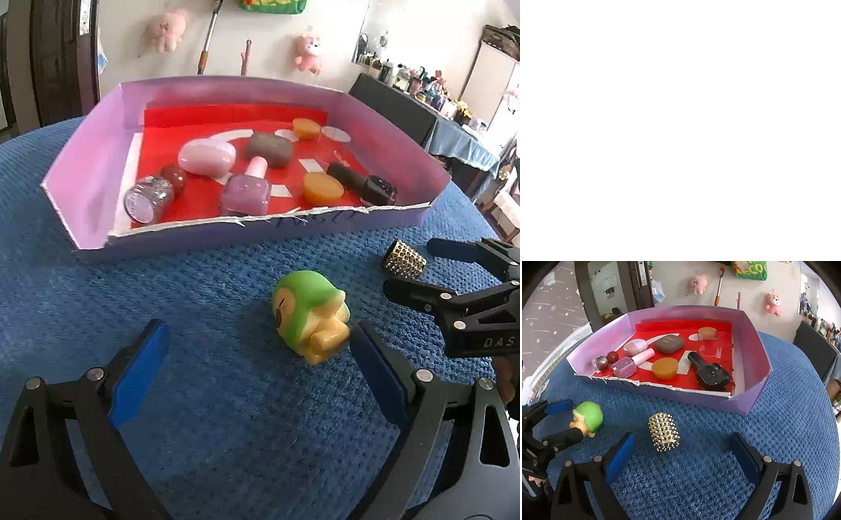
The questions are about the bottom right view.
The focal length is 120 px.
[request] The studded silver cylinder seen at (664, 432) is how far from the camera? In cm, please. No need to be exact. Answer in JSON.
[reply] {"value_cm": 10}
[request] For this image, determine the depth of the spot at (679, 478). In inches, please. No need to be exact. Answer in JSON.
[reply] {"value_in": 4}
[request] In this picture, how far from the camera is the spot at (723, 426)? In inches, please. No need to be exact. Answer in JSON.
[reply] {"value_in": 5}
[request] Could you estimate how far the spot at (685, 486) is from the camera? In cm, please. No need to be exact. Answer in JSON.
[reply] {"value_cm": 9}
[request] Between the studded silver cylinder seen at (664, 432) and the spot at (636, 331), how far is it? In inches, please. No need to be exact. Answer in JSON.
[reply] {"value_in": 12}
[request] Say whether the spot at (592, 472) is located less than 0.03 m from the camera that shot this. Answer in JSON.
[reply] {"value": false}
